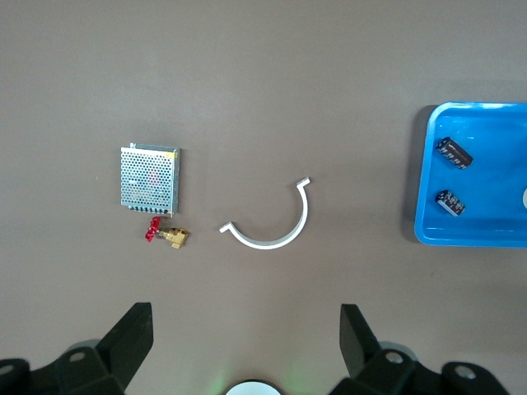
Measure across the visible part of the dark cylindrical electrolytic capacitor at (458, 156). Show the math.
Real size ≈ 6.6 cm
Opposite edges: (440, 140), (468, 166)
Apparent size = √((468 − 440)² + (166 − 140)²) = 38 px
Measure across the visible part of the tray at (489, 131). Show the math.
Real size ≈ 26.3 cm
Opposite edges: (470, 245), (473, 103)
Apparent size = √((473 − 470)² + (245 − 103)²) = 142 px
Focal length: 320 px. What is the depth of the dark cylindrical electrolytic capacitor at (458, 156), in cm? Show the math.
Depth = focal length × real size / apparent size = 320 × 6.6 / 38 = 55.6 cm
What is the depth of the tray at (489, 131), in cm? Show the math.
Depth = focal length × real size / apparent size = 320 × 26.3 / 142 = 59.3 cm
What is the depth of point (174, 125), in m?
0.602
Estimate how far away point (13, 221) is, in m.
0.652
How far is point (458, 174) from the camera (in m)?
0.604
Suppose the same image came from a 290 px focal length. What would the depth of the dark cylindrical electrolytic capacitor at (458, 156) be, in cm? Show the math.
Depth = focal length × real size / apparent size = 290 × 6.6 / 38 = 50.4 cm
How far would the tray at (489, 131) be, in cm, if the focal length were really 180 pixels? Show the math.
Depth = focal length × real size / apparent size = 180 × 26.3 / 142 = 33.3 cm
